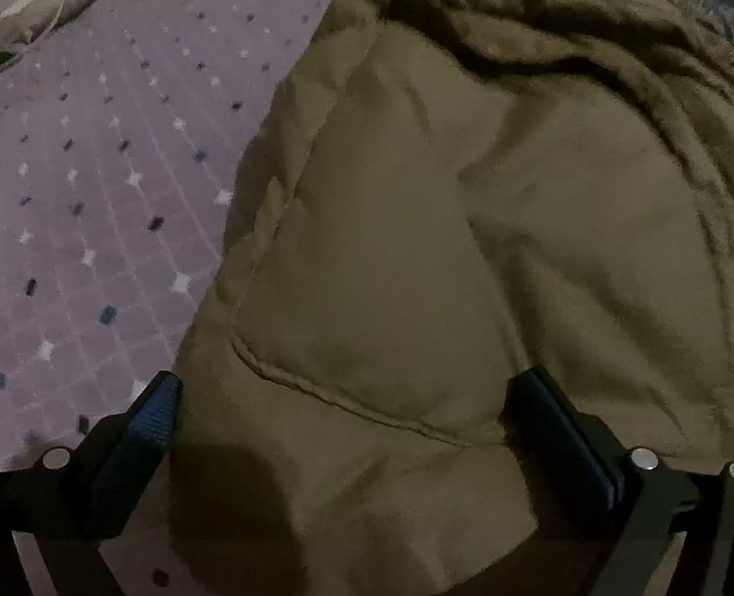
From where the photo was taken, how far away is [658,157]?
0.148 m

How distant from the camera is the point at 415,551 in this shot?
0.086m

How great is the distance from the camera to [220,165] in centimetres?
19.0

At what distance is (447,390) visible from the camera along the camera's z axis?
0.358 feet

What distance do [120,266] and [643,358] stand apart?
0.695ft

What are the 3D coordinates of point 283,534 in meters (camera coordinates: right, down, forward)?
(-0.021, 0.064, 0.094)

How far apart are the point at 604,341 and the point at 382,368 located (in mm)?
74

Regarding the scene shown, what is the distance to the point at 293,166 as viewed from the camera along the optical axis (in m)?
0.118

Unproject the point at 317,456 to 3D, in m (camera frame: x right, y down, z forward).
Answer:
(-0.012, 0.041, 0.098)

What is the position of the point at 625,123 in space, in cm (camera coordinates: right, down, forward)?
(12.3, -7.9, 14.8)

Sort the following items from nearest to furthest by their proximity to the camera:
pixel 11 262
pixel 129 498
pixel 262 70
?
pixel 129 498 → pixel 11 262 → pixel 262 70

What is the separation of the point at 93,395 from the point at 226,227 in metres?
0.094

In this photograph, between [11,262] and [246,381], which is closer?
[246,381]

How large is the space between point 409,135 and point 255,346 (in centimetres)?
8.1

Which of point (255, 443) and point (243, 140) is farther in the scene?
point (243, 140)

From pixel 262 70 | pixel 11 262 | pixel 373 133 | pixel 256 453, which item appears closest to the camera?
pixel 256 453

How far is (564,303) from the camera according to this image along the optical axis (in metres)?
0.119

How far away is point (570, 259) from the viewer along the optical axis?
12.3 centimetres

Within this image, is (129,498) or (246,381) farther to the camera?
(246,381)

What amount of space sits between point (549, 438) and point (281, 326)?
76 millimetres

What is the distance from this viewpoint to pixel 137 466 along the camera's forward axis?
7.7cm

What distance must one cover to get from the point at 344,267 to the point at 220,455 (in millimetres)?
62

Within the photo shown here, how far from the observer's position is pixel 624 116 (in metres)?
0.150
